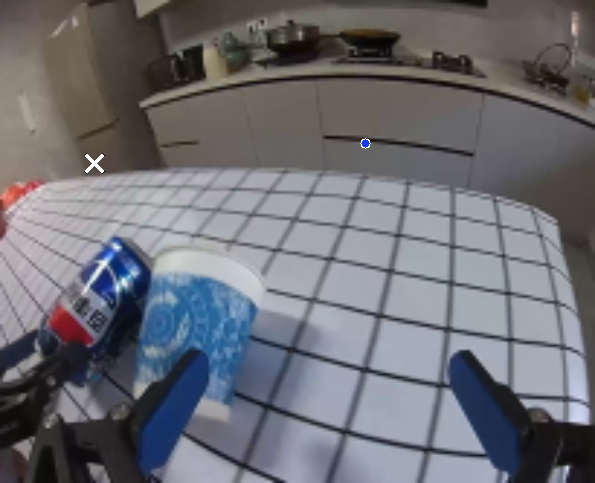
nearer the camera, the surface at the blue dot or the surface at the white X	the surface at the blue dot
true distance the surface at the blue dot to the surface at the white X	2153 mm
